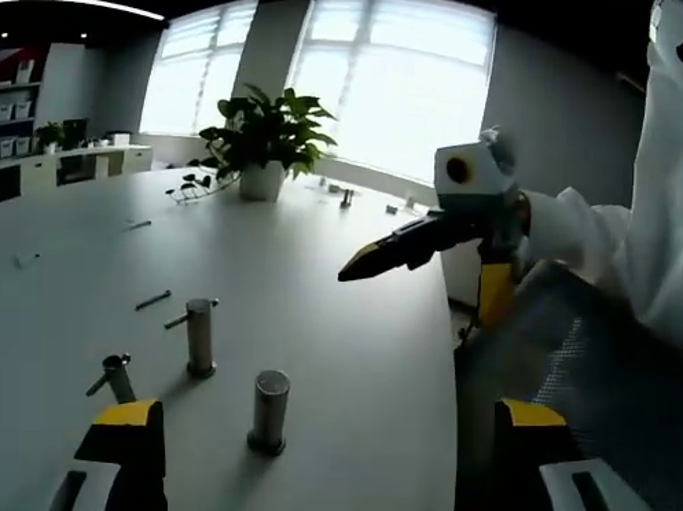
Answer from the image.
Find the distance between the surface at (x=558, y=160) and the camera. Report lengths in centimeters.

183.8

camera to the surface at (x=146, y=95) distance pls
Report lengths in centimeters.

301.8

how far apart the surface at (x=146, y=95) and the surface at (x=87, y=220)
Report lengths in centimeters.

411.9

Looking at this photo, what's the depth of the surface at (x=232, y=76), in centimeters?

263.1

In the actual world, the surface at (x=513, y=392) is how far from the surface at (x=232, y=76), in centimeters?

349.2

